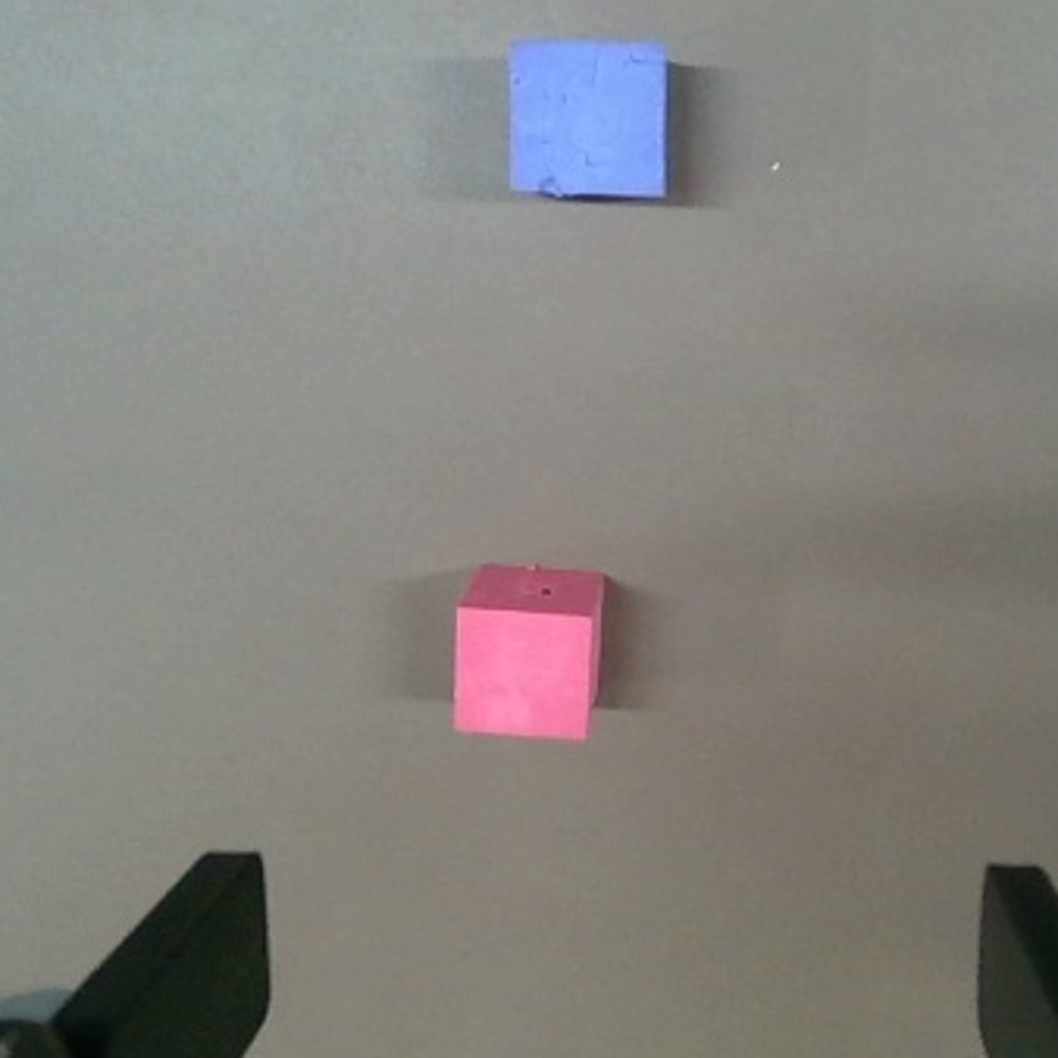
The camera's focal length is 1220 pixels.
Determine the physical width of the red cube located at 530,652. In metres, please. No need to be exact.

Approx. 0.06 m

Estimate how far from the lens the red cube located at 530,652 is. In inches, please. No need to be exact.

Approx. 21 in

